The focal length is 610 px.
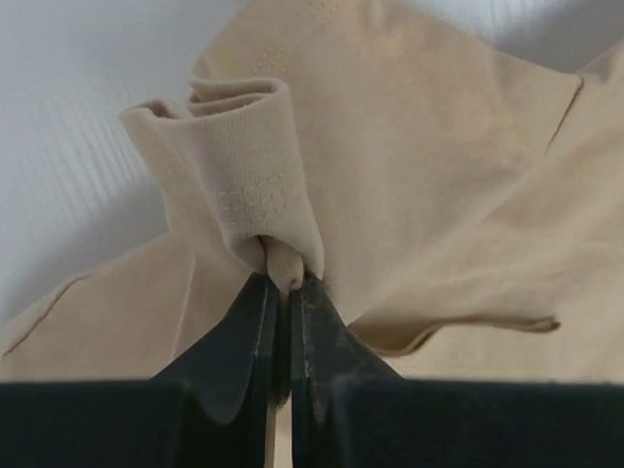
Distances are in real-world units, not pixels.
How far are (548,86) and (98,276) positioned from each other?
184 mm

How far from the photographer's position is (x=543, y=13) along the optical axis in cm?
21.6

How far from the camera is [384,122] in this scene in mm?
205

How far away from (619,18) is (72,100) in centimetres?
20.2

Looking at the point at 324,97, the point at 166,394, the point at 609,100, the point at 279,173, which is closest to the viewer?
the point at 166,394

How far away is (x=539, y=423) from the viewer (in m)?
0.033

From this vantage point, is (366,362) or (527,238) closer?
(366,362)

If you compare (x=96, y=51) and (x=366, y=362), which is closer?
(x=366, y=362)

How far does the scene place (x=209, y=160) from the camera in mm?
141

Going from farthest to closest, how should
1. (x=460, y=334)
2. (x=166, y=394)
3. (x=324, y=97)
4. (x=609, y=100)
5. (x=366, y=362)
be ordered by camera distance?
1. (x=460, y=334)
2. (x=609, y=100)
3. (x=324, y=97)
4. (x=366, y=362)
5. (x=166, y=394)

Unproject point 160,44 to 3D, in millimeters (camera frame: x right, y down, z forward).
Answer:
(-54, -68, 212)

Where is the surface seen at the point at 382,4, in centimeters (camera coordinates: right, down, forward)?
(2.3, -7.6, 19.9)

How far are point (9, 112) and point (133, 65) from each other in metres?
0.051

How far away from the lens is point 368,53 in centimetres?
20.0

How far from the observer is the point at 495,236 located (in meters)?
0.245

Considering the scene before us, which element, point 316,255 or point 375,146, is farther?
point 375,146

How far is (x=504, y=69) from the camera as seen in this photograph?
20.9 cm

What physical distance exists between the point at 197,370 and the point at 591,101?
0.194 meters

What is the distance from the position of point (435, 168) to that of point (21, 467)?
19.3cm

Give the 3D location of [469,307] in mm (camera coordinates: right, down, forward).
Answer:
(67, 31, 262)

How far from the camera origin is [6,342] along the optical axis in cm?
24.5

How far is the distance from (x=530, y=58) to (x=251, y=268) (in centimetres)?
13.8

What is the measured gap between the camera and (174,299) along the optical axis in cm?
23.9
